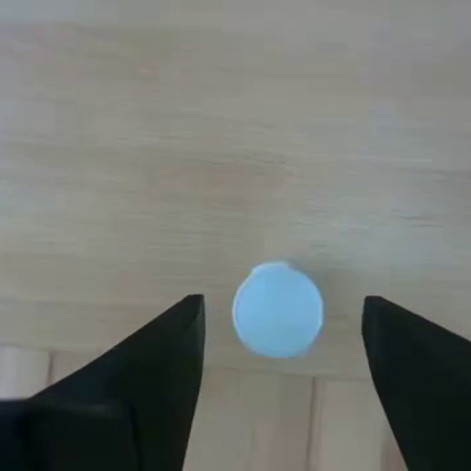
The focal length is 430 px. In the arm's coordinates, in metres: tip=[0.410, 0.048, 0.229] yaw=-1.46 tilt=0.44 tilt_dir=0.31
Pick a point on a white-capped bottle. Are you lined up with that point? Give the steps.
White-capped bottle: at (279, 310)
Spot straight below the gripper: (286, 309)
Gap right in the image ≈ -0.002 m
Gap up in the image ≈ -0.001 m
Image right, in the arm's axes = (cos(yaw), sin(yaw)) = (cos(-1.46), sin(-1.46)) = (0.111, -0.994)
Image up, in the arm's axes = (-sin(yaw), cos(yaw)) = (0.994, 0.111)
Move = gap right · image right + gap up · image up = -0.002 · (0.111, -0.994) + (-0.001) · (0.994, 0.111) = (-0.001, 0.002) m
Goal = tip + move = (0.410, 0.048) + (-0.001, 0.002) = (0.409, 0.050) m
Distance to move = √((-0.001)² + 0.002²) = 0.002 m
Lined up (within 0.02 m)? 0.002 < 0.02, so yes
